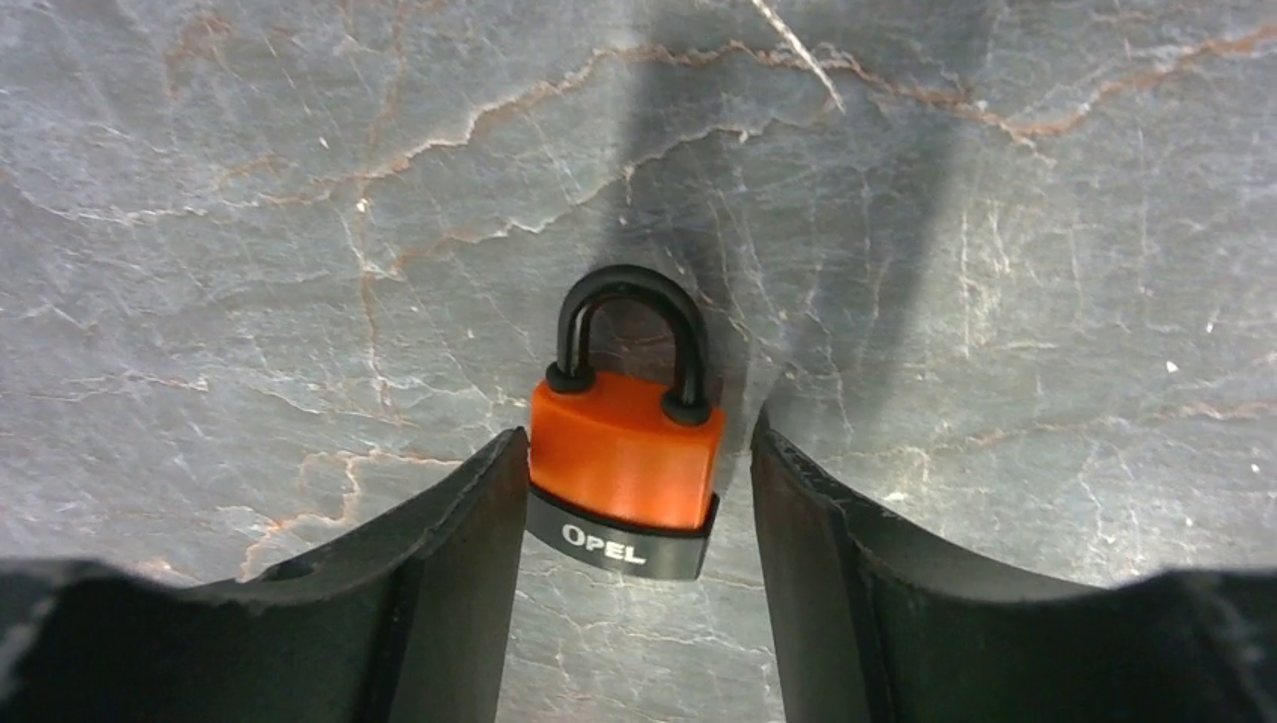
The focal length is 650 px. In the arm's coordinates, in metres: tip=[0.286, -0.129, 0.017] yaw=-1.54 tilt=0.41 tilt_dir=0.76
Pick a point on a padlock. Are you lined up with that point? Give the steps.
Padlock: pixel (627, 433)
Going straight down, the gripper lands at: (640, 444)
Error right in the picture ≈ 0.000 m
Error up in the picture ≈ 0.011 m
Picture right, in the arm's axes = (cos(yaw), sin(yaw)) = (cos(-1.54), sin(-1.54)) = (0.031, -1.000)
Picture up, in the arm's axes = (-sin(yaw), cos(yaw)) = (1.000, 0.031)
Move = error right × picture right + error up × picture up = 0.000 × (0.031, -1.000) + 0.011 × (1.000, 0.031) = (0.011, 0.000) m
Target = tip + move = (0.286, -0.129) + (0.011, 0.000) = (0.297, -0.129) m
Length of the move = √(0.011² + 0.000²) = 0.011 m
Lined up (within 0.02 m)? 0.011 < 0.02, so yes
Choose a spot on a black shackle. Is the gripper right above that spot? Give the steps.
Black shackle: pixel (627, 282)
Going straight down, the gripper lands at: (640, 444)
Error right in the picture ≈ -0.003 m
Error up in the picture ≈ 0.040 m
Picture right, in the arm's axes = (cos(yaw), sin(yaw)) = (cos(-1.54), sin(-1.54)) = (0.031, -1.000)
Picture up, in the arm's axes = (-sin(yaw), cos(yaw)) = (1.000, 0.031)
Move = error right × picture right + error up × picture up = -0.003 × (0.031, -1.000) + 0.040 × (1.000, 0.031) = (0.040, 0.004) m
Target = tip + move = (0.286, -0.129) + (0.040, 0.004) = (0.326, -0.125) m
Length of the move = √(0.040² + 0.004²) = 0.040 m
Lined up (within 0.02 m)? 0.040 ≥ 0.02, so no
